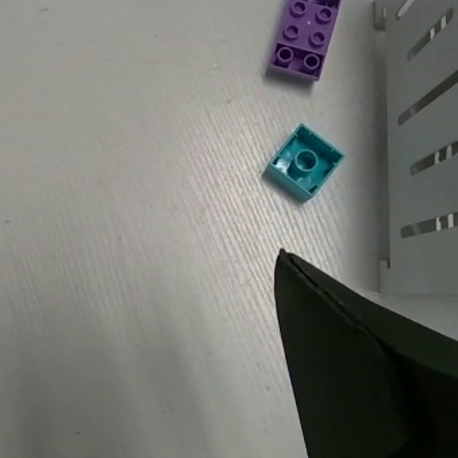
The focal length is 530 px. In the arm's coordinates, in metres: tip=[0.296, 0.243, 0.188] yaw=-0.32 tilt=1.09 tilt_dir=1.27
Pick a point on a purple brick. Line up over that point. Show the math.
Purple brick: pixel (304, 35)
Where the gripper would land: (159, 291)
Error right in the picture ≈ 0.088 m
Error up in the picture ≈ 0.153 m
Picture right, in the arm's axes = (cos(yaw), sin(yaw)) = (cos(-0.32), sin(-0.32)) = (0.949, -0.315)
Picture up, in the arm's axes = (-sin(yaw), cos(yaw)) = (0.315, 0.949)
Move = error right × picture right + error up × picture up = 0.088 × (0.949, -0.315) + 0.153 × (0.315, 0.949) = (0.132, 0.117) m
Goal = tip + move = (0.296, 0.243) + (0.132, 0.117) = (0.428, 0.360) m
Length of the move = √(0.132² + 0.117²) = 0.176 m
Lined up already (within 0.02 m)? 0.176 ≥ 0.02, so no
